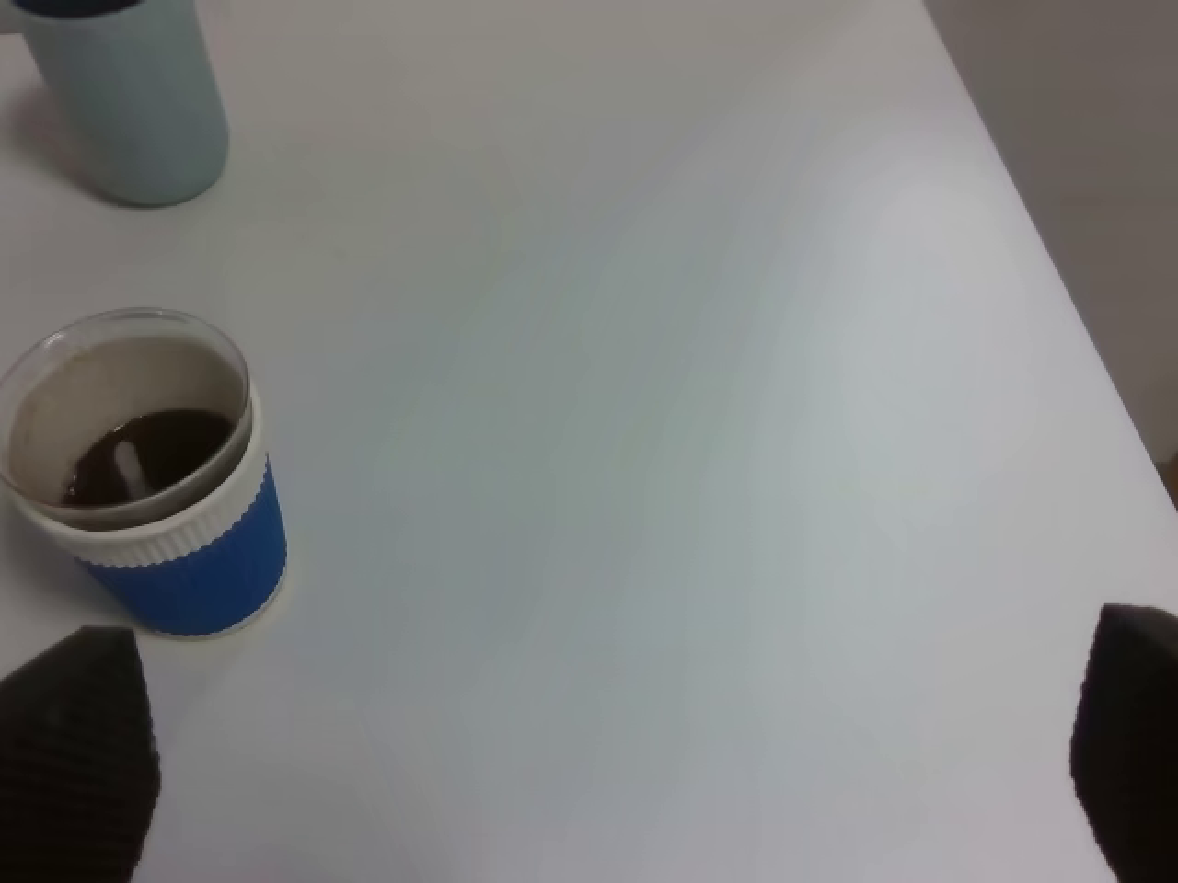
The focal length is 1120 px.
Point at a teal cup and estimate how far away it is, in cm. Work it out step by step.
Position in the image: (124, 65)
Opposite edges: (61, 111), (210, 69)
Apparent size = √((210 - 61)² + (111 - 69)²) = 155 px
Real size ≈ 6.2 cm
Distance from the camera = focal length · real size / apparent size = 1120 · 6.2 / 155 = 44.8 cm
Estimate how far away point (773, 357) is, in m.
0.47
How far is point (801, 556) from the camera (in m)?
0.41
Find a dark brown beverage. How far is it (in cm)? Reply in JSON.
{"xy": [170, 446], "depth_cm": 33.7}
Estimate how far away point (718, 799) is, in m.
0.35
